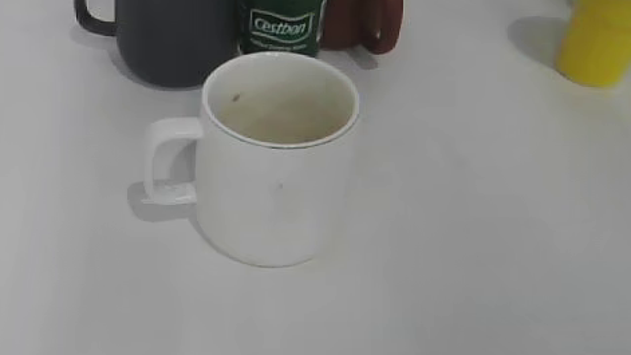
Q: Reading the picture upward from its lower edge, which comes last, the white handle located at (166,130) or the cup located at (288,201)?
A: The white handle
Q: To approach the cup located at (288,201) from the side facing the white handle located at (166,130), do I come in from the right or left, in the camera view?
A: Left
Q: In the image, which direction should the cup located at (288,201) be nudged to increase its distance from the white handle located at (166,130), left or right?
A: Right
